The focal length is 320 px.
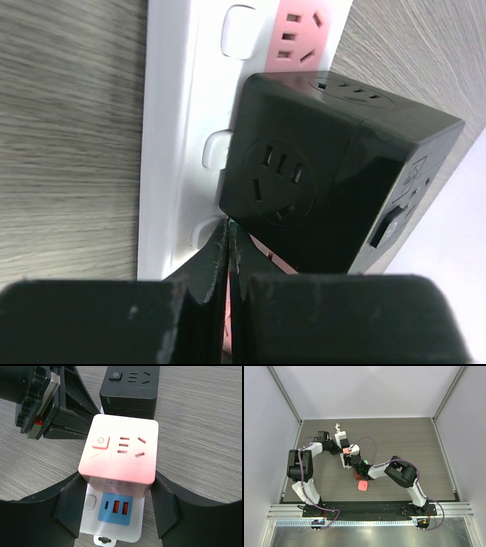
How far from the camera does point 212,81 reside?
10.6 centimetres

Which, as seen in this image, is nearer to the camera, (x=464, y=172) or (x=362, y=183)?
(x=362, y=183)

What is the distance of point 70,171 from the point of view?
0.119 m

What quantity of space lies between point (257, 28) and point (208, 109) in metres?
0.031

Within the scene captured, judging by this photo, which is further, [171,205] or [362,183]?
[171,205]

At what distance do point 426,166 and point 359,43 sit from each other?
132 millimetres

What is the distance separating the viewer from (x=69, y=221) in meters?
0.130

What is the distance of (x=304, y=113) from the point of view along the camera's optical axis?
0.329ft

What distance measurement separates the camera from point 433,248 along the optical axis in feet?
2.490

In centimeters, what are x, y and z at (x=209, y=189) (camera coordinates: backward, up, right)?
(-13.3, -0.3, -1.4)

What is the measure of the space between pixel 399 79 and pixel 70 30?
25.6 cm

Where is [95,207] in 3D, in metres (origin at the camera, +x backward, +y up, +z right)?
(-0.135, -0.011, -0.063)

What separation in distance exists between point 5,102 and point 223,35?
6.9 centimetres

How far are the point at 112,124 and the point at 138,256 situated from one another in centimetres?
6.8

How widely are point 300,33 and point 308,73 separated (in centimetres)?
1.6

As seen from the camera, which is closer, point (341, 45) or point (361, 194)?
point (361, 194)

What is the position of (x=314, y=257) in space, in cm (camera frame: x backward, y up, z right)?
(-10.9, -2.6, 2.4)

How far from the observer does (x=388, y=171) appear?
0.086 meters

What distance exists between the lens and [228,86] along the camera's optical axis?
0.111m

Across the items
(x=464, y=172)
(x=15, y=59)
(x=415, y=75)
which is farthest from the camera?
(x=464, y=172)

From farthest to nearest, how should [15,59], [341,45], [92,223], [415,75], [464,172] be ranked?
1. [464,172]
2. [415,75]
3. [341,45]
4. [92,223]
5. [15,59]

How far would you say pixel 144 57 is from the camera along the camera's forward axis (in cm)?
11.5

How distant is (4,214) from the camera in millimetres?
110
